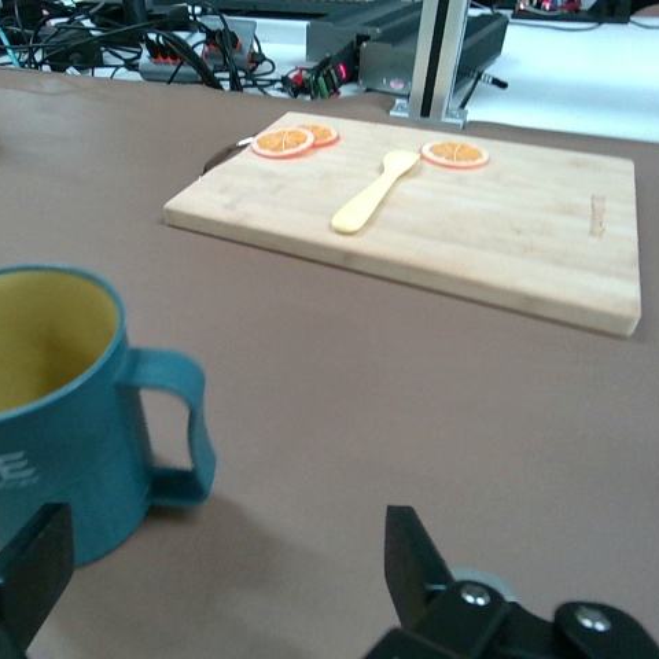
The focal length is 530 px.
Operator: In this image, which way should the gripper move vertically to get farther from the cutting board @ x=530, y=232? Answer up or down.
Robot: Down
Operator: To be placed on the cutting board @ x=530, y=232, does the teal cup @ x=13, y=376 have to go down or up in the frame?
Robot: Up
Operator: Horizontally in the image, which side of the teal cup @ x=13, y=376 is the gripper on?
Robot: Right
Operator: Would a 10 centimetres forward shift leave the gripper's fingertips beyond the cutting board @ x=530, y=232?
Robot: No
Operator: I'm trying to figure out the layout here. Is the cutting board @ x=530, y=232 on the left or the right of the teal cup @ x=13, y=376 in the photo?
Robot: Right
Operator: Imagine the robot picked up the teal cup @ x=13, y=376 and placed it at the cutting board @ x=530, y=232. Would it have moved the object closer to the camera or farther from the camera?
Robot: Farther
